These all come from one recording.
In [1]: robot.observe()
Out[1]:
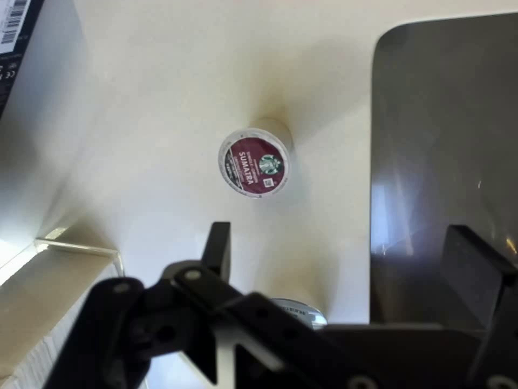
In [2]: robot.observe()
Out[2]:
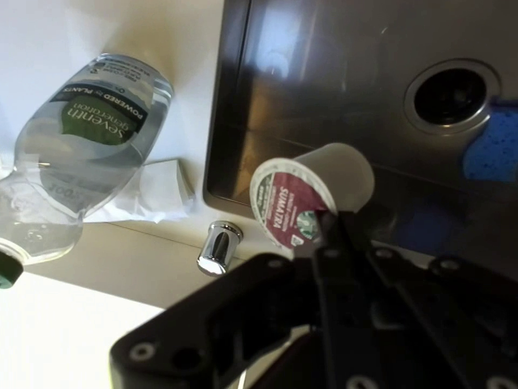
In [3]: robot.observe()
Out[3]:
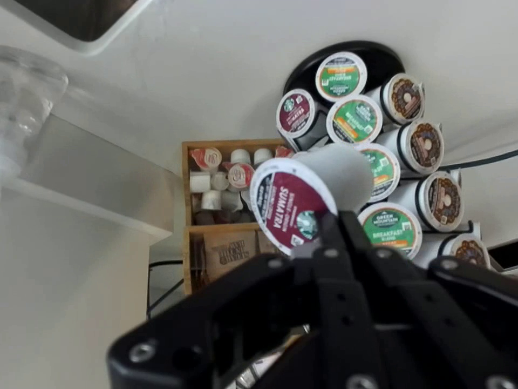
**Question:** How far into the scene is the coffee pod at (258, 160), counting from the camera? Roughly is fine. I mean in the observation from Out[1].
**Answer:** ~25cm.

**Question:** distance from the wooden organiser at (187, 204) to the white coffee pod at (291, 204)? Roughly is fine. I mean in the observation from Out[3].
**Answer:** ~37cm.

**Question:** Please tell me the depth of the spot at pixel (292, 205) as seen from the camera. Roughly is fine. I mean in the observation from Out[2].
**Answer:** ~18cm.

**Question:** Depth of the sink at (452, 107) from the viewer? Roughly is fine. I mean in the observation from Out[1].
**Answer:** ~25cm.

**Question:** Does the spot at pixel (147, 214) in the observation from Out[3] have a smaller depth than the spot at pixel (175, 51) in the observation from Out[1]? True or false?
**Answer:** False.

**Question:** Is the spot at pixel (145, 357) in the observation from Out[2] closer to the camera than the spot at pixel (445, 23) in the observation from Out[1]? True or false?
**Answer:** True.

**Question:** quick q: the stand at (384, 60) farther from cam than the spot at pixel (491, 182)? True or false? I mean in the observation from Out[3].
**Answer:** False.

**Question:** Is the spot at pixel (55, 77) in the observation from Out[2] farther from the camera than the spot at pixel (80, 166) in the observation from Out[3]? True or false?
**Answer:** False.

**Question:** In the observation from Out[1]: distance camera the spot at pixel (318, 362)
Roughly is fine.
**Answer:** ~7cm.

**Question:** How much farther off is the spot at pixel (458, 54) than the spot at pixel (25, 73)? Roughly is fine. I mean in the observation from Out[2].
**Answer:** ~6cm.

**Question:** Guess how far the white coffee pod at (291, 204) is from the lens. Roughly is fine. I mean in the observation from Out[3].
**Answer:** ~18cm.

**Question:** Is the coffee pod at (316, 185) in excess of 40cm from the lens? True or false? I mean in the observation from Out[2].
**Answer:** False.

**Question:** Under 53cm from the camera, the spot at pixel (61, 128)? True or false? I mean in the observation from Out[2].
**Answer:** True.

